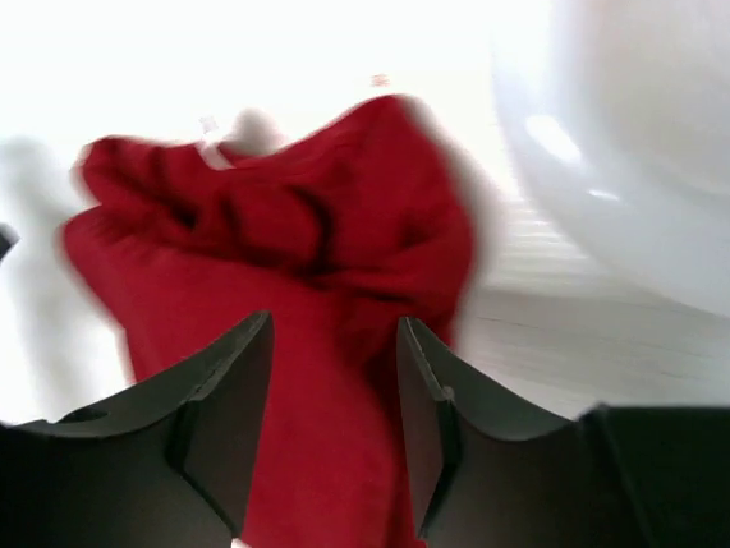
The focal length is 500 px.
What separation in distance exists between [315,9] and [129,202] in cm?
13.9

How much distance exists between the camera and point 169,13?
249mm

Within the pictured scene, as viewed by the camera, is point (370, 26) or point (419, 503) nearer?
point (419, 503)

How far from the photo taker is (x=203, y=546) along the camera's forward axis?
3.48 inches

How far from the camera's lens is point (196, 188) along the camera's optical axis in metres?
0.245

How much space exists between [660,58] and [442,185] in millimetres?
76

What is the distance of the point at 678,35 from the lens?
0.468ft

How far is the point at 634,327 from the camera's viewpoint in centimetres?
17.2

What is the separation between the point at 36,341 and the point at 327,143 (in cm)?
42.2

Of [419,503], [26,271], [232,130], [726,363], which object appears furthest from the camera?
[26,271]

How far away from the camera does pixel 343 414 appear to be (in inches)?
7.93

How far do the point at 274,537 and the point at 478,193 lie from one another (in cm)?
20.7

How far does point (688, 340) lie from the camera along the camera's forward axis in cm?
16.4

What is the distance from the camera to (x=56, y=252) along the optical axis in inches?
15.35

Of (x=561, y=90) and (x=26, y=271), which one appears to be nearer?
(x=561, y=90)

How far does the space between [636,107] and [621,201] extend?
0.029 m

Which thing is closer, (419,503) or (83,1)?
(419,503)

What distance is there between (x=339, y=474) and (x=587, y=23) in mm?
192

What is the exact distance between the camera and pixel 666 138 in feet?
0.496

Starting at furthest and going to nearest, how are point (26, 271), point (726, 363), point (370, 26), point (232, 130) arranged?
point (26, 271)
point (232, 130)
point (370, 26)
point (726, 363)

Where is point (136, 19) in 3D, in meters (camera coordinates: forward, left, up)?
(0.263, 0.123, 0.136)

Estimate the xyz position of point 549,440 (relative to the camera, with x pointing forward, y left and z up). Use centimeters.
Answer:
(4.2, -1.6, -1.4)

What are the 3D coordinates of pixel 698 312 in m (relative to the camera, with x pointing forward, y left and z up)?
(0.160, -0.106, -0.012)
